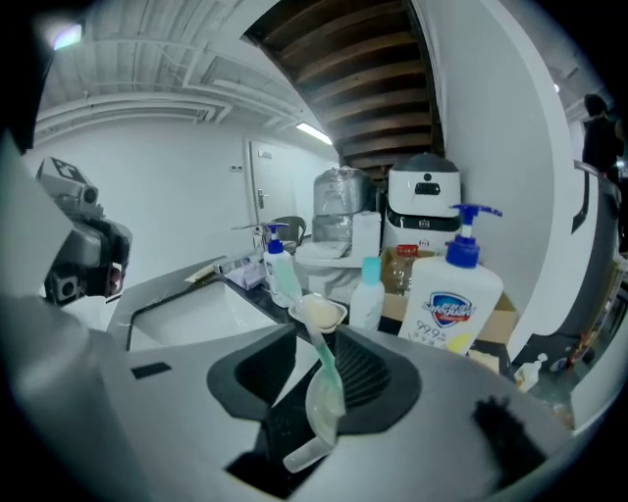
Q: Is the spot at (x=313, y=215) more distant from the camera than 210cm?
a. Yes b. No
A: b
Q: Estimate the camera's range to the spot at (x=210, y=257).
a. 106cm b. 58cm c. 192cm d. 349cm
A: c
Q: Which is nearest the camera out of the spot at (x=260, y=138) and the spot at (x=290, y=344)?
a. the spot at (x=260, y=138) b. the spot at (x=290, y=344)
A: b
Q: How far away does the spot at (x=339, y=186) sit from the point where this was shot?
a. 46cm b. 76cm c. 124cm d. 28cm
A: c
